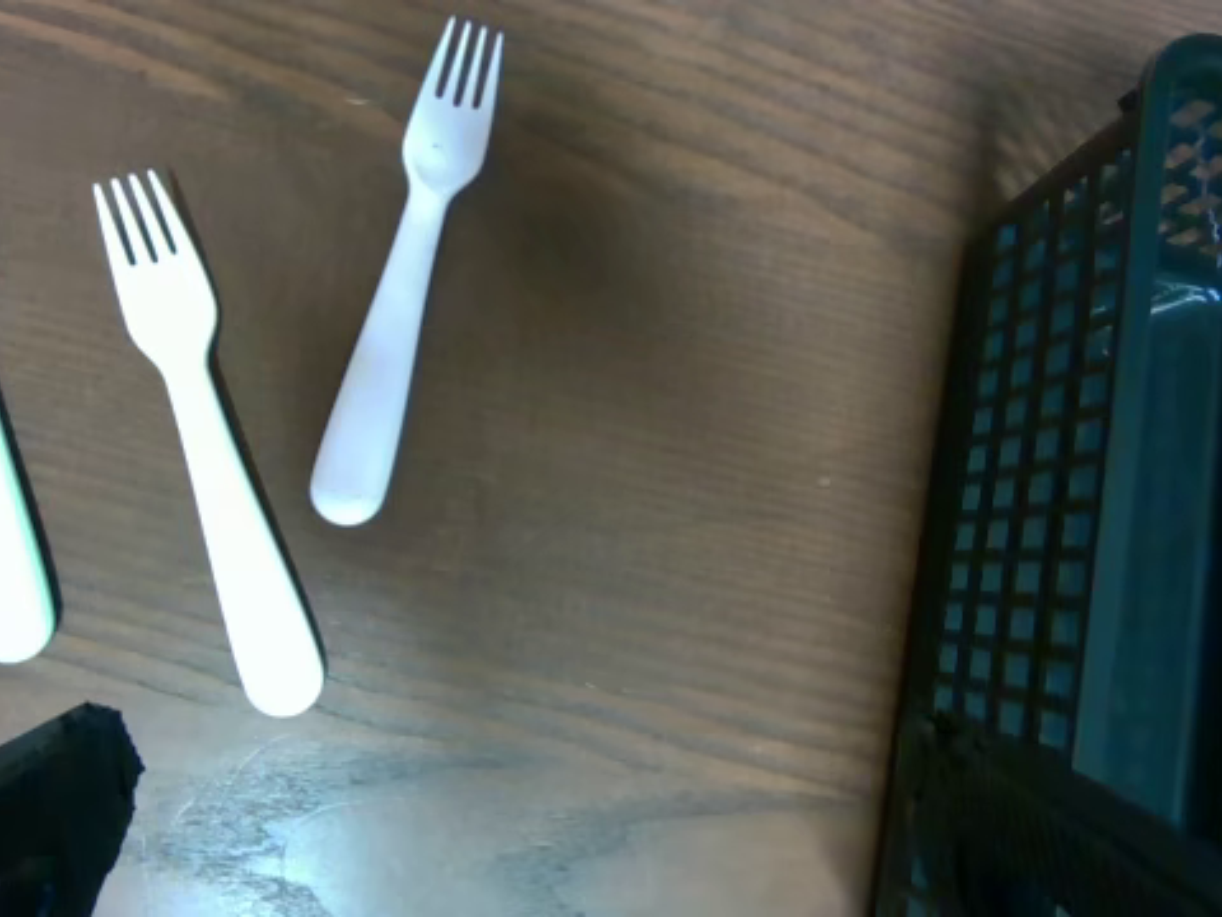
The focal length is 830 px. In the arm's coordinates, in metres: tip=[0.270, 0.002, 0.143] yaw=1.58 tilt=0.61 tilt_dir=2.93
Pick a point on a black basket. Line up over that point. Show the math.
Black basket: at (1111, 638)
Spot straight below the gripper: (428, 645)
Gap right in the picture ≈ 0.150 m
Gap up in the picture ≈ 0.007 m
Picture right, in the arm's axes = (cos(yaw), sin(yaw)) = (cos(1.58), sin(1.58)) = (-0.009, 1.000)
Picture up, in the arm's axes = (-sin(yaw), cos(yaw)) = (-1.000, -0.009)
Move = gap right × picture right + gap up × picture up = 0.150 × (-0.009, 1.000) + 0.007 × (-1.000, -0.009) = (-0.008, 0.150) m
Target = tip + move = (0.270, 0.002) + (-0.008, 0.150) = (0.262, 0.152) m
Distance to move = √((-0.008)² + 0.150²) = 0.150 m
Lined up already (within 0.02 m)? 0.150 ≥ 0.02, so no
